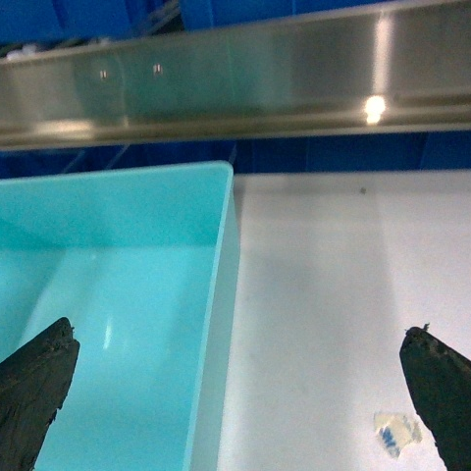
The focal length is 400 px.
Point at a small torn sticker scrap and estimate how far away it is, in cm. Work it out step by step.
Position in the image: (395, 432)
Edge pixels: (380, 440), (411, 417)
Span in pixels = sqrt((411 - 380)**2 + (440 - 417)**2) = 39 px
Real span ~ 2.7 cm
Distance = focal length * real span / span in pixels = 400 * 2.7 / 39 = 27.7 cm
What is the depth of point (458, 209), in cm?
38.3
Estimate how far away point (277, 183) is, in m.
0.456
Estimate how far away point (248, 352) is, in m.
0.326
